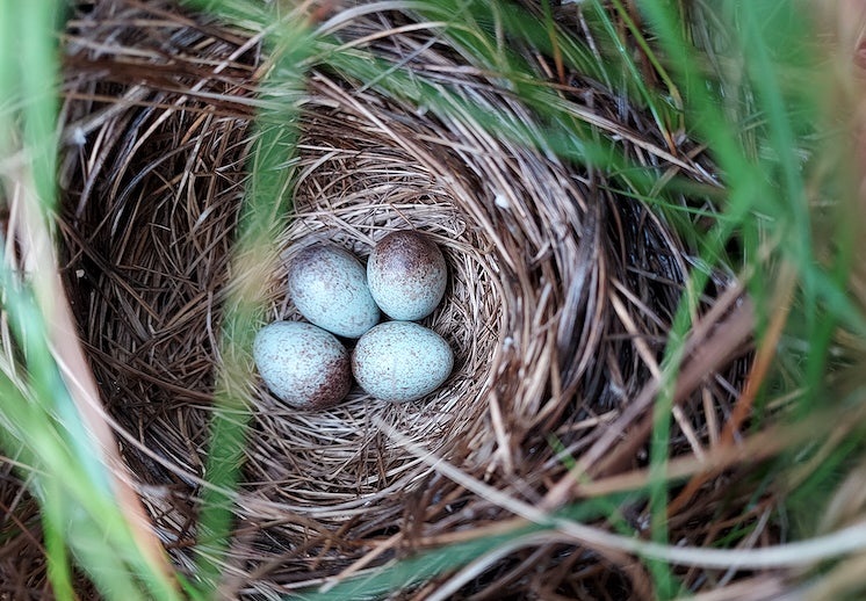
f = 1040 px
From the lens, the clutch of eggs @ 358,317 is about 21 centimeters away.
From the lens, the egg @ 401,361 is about 20 centimeters away.
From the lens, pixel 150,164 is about 19 centimeters away.
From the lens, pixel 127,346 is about 20 centimeters away.
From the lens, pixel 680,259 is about 17 centimeters away.
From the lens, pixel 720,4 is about 17 centimeters away.
